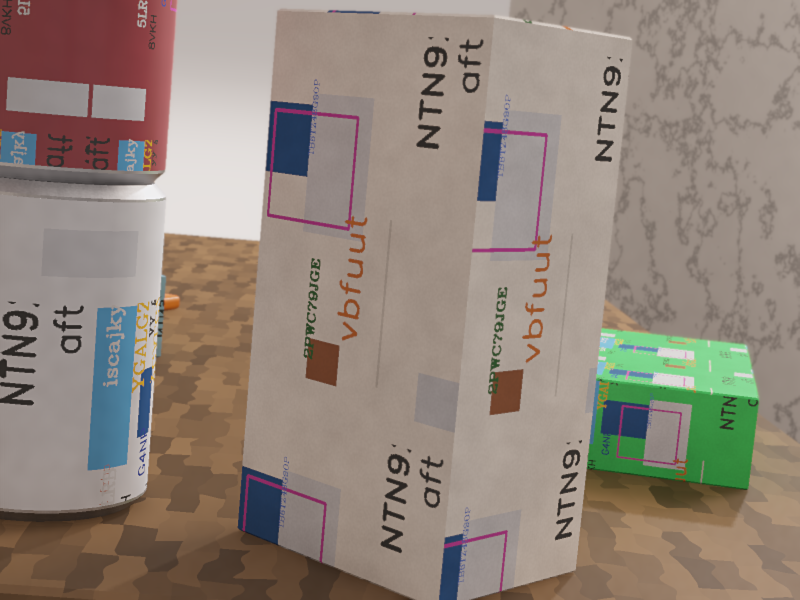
Question: What's the depth of the spot at x=495, y=354 in this frame? Report lengths in inches.
Answer: 16.8 inches, roughly.

Question: depth of the box located at x=431, y=295
Report lengths in inches.
Answer: Approximately 16.6 inches.

Question: Camera-to-spot at x=169, y=264 range? Report lengths in inches.
Answer: I'd estimate 46.9 inches.

Question: Tell me how far into the scene the spot at x=738, y=500 sits, measured from the camera. Report lengths in inches.
Answer: Somewhere near 23.1 inches.

Question: What's the camera's distance to the spot at x=498, y=547? Report lengths in inches.
Answer: Estimated at 17.4 inches.

